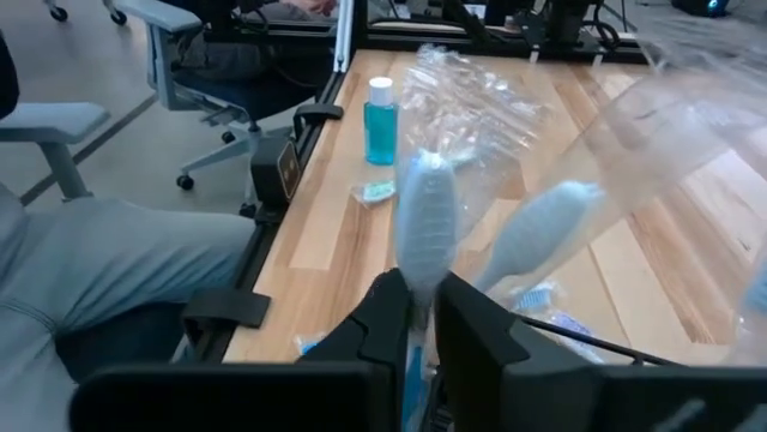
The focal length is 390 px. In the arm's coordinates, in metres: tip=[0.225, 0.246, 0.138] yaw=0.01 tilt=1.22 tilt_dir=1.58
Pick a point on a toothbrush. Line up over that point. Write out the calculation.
Toothbrush: pixel (544, 222)
Spot straight below the gripper: (421, 284)
Gap right in the image: about 0.034 m
Gap up in the image: about 0.012 m
Image right, in the arm's axes = (cos(yaw), sin(yaw)) = (cos(0.01), sin(0.01)) = (1.000, 0.010)
Image up, in the arm's axes = (-sin(yaw), cos(yaw)) = (-0.010, 1.000)
Move = gap right * image right + gap up * image up = 0.034 * (1.000, 0.010) + 0.012 * (-0.010, 1.000) = (0.034, 0.012) m
Goal = tip + move = (0.225, 0.246) + (0.034, 0.012) = (0.259, 0.258) m
Length of the move = sqrt(0.034^2 + 0.012^2) = 0.036 m
Already lined up (within 0.02 m)? 0.036 >= 0.02, so no
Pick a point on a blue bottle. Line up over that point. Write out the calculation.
Blue bottle: pixel (379, 107)
Spot straight below the gripper: (421, 284)
Gap right in the image: about -0.016 m
Gap up in the image: about 0.290 m
Image right, in the arm's axes = (cos(yaw), sin(yaw)) = (cos(0.01), sin(0.01)) = (1.000, 0.010)
Image up, in the arm's axes = (-sin(yaw), cos(yaw)) = (-0.010, 1.000)
Move = gap right * image right + gap up * image up = -0.016 * (1.000, 0.010) + 0.290 * (-0.010, 1.000) = (-0.019, 0.290) m
Goal = tip + move = (0.225, 0.246) + (-0.019, 0.290) = (0.206, 0.536) m
Length of the move = sqrt((-0.019)^2 + 0.290^2) = 0.291 m
Already lined up (within 0.02 m)? 0.291 >= 0.02, so no
